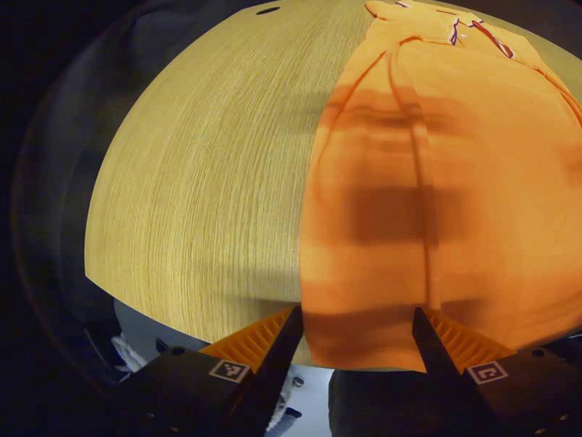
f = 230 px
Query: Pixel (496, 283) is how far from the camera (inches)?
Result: 4.2 in or so.
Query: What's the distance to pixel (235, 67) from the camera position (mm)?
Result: Estimated at 232 mm.
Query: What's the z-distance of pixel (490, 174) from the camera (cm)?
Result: 12.1 cm, roughly.
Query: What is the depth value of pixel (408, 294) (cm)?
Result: Close to 12.7 cm.
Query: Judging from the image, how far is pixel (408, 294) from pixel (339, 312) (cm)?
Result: It's about 4.8 cm.
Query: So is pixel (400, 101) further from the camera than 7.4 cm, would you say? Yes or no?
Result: yes
